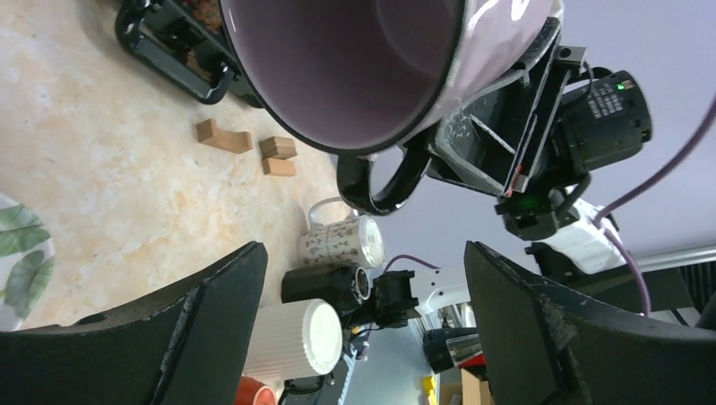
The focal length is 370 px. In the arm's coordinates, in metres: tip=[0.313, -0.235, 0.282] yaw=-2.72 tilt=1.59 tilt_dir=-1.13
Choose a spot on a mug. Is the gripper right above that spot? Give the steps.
Mug: pixel (344, 242)
Going straight down, the gripper lands at: (14, 356)
Error right in the image ≈ 0.286 m
Error up in the image ≈ 0.249 m
Image right, in the arm's axes = (cos(yaw), sin(yaw)) = (cos(-2.72), sin(-2.72)) = (-0.912, -0.409)
Image up, in the arm's axes = (-sin(yaw), cos(yaw)) = (0.409, -0.912)
Move = error right · image right + error up · image up = 0.286 · (-0.912, -0.409) + 0.249 · (0.409, -0.912) = (-0.159, -0.344) m
Target = tip + move = (0.313, -0.235) + (-0.159, -0.344) = (0.154, -0.579) m
Length of the move = √((-0.159)² + (-0.344)²) = 0.379 m
Lined up (within 0.02 m)? 0.379 ≥ 0.02, so no
